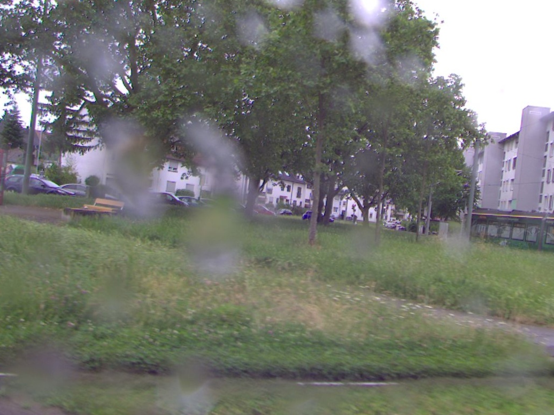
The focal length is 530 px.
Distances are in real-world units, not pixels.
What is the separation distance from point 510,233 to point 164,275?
36.5 meters

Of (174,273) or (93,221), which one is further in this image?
(93,221)

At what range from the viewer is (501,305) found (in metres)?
9.15

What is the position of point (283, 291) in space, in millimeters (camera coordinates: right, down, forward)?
(97, 1027, 6716)

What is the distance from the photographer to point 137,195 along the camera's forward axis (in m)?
30.1

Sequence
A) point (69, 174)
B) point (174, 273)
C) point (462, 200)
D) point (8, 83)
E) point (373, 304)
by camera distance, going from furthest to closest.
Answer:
point (69, 174) > point (462, 200) > point (8, 83) > point (174, 273) > point (373, 304)

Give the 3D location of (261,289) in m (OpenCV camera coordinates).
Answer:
(-0.19, 1.06, 7.10)

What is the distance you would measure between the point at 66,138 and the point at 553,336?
64366mm

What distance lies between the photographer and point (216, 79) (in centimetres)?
2008

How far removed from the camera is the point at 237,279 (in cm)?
728

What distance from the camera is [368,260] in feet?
41.4

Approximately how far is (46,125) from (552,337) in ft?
212

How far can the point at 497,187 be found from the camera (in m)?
71.2

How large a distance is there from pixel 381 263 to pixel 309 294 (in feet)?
16.2

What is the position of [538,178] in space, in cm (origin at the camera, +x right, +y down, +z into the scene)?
(2804, -301, 5417)

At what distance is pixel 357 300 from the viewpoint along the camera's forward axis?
21.8 ft

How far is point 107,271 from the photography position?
263 inches

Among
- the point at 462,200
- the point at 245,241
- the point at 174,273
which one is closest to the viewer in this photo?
the point at 174,273

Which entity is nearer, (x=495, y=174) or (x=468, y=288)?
(x=468, y=288)

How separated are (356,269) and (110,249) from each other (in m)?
5.46

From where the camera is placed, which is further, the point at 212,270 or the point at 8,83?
the point at 8,83

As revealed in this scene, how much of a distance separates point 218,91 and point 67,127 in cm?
4939

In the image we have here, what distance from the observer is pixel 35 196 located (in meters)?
29.1
